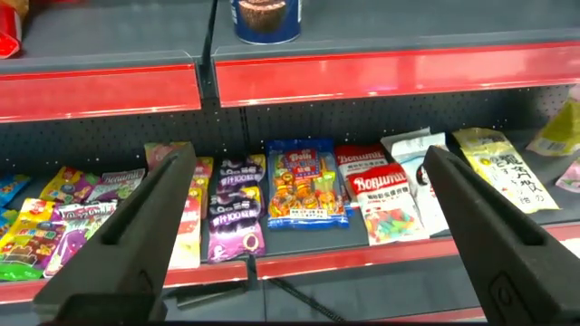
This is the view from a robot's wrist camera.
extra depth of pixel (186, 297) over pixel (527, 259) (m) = 0.776
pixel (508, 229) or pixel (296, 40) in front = pixel (508, 229)
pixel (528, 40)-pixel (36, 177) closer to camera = pixel (528, 40)
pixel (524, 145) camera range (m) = 0.761
